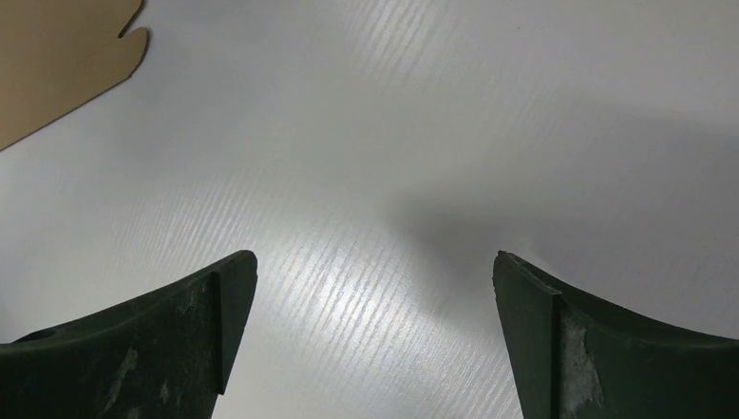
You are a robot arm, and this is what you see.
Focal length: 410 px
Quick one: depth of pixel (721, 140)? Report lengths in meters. ~0.142 m
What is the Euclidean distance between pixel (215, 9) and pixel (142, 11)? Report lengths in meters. ~0.069 m
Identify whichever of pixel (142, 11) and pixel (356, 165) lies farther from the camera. pixel (142, 11)
